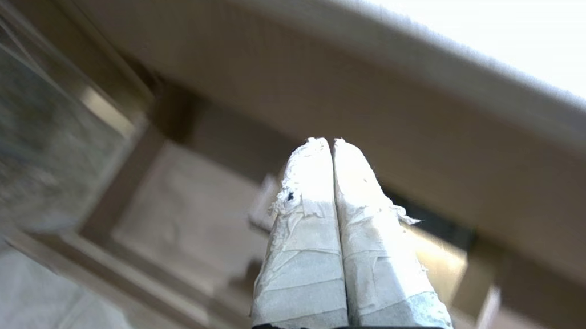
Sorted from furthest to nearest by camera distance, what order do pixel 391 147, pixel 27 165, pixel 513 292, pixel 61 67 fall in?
pixel 27 165 → pixel 513 292 → pixel 61 67 → pixel 391 147

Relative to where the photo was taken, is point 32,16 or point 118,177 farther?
point 118,177

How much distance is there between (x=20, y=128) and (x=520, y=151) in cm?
116.7

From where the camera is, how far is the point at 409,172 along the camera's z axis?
45.9cm

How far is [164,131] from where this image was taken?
736 mm

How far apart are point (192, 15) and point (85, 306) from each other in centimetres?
84.6

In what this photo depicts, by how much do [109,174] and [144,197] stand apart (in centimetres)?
11.8

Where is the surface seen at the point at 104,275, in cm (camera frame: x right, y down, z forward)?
(-28.7, 17.0, 56.2)

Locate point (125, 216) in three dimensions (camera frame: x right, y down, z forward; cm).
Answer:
(-33.5, 10.4, 74.0)

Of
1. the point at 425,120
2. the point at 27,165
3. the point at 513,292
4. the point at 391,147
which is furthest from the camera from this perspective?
the point at 27,165

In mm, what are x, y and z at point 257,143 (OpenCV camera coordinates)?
(-75, -43, 778)

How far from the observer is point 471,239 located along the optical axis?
0.751 m

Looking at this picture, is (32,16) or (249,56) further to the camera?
(32,16)

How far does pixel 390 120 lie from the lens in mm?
374

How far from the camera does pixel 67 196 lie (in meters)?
0.960

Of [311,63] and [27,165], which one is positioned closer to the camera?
[311,63]

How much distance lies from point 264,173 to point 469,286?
0.441 meters

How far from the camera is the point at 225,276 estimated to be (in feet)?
2.357

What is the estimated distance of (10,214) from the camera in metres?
0.950

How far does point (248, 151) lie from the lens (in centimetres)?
77.4

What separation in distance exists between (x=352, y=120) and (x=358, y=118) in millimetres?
11

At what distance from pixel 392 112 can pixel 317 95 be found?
87mm

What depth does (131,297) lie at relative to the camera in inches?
20.81
